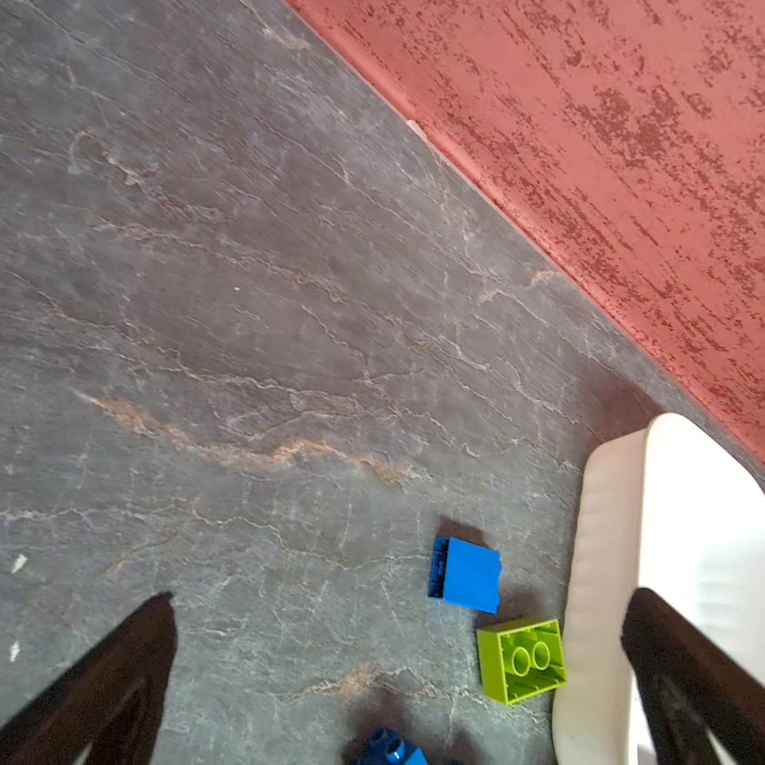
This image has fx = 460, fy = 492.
Compute the lateral displacement of the green brick @ column 520, row 648 from the center of the fingertips. Roughly is fine. Write numbers in words.
Answer:
Seven centimetres to the right.
Measured only along the gripper's pointing direction, how far away from the fingertips is the green brick @ column 520, row 648? Roughly is fine. Write numbers in words.
Answer:
Ten centimetres.
Please say distance from gripper finger tip until the solid blue brick @ column 466, row 567. Roughly is fine. Write numbers in words.
Answer:
Eighteen centimetres.
Does the robot need to move its hand up or down, as its camera sees things, to point at the green brick @ column 520, row 648?
Answer:
Down.
